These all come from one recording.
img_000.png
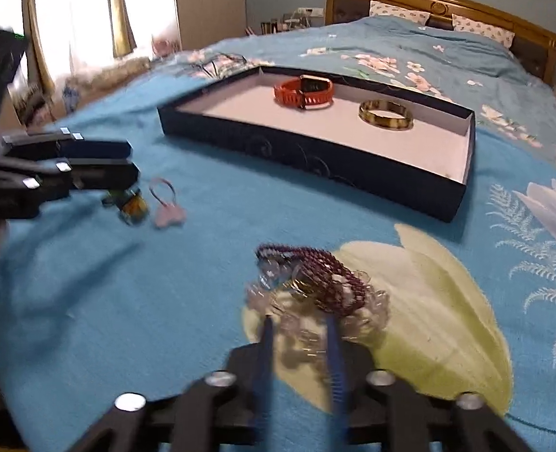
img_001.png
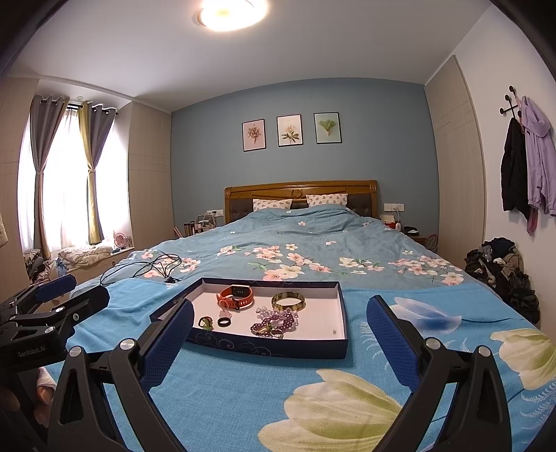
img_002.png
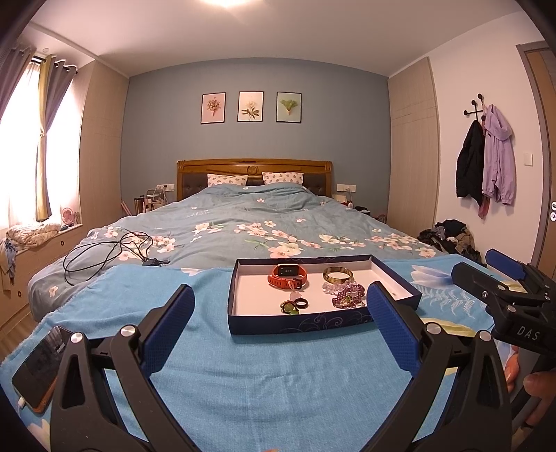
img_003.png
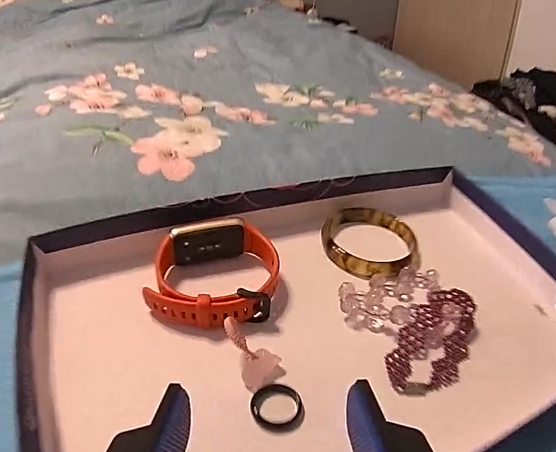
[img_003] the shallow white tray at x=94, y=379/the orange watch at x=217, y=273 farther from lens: The orange watch.
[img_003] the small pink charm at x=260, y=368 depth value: 18.4 centimetres.
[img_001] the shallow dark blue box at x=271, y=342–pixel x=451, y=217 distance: 246.1 centimetres.
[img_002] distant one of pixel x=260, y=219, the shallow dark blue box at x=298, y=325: Pixel x=260, y=219.
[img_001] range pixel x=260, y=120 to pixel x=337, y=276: 234.4 centimetres.
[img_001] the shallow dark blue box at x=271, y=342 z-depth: 24.0 centimetres.
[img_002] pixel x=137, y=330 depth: 6.3 centimetres.
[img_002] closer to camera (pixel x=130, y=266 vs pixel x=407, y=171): Pixel x=130, y=266.
